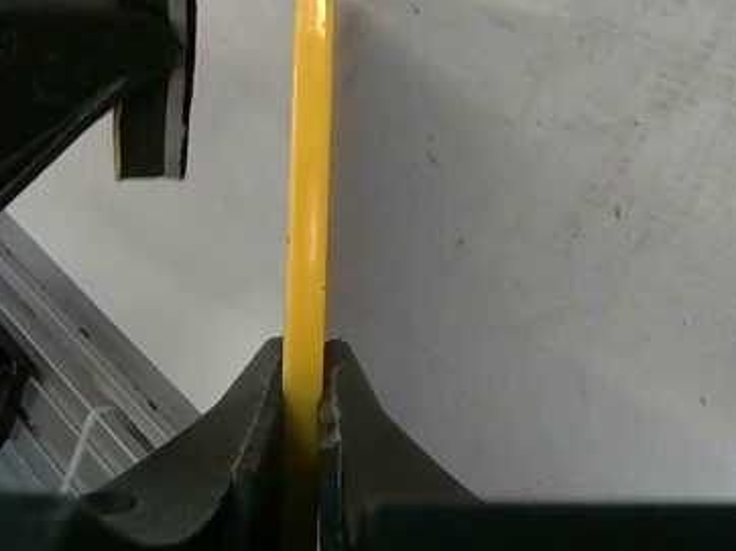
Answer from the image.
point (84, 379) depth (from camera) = 423 millimetres
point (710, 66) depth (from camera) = 238 millimetres
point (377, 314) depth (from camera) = 309 millimetres
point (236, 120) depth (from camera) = 355 millimetres
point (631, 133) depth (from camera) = 251 millimetres
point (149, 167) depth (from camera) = 193 millimetres
